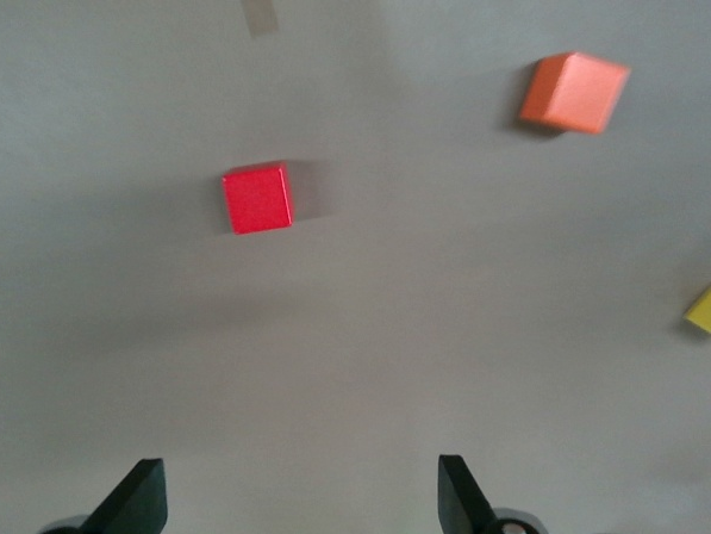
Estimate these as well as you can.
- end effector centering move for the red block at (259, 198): 5.0 cm left, 11.8 cm up.
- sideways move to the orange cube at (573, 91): 19.3 cm right.
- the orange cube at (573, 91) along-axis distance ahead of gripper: 20.4 cm.
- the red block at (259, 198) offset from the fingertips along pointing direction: 21.7 cm.
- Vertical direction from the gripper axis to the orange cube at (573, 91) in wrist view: Up.
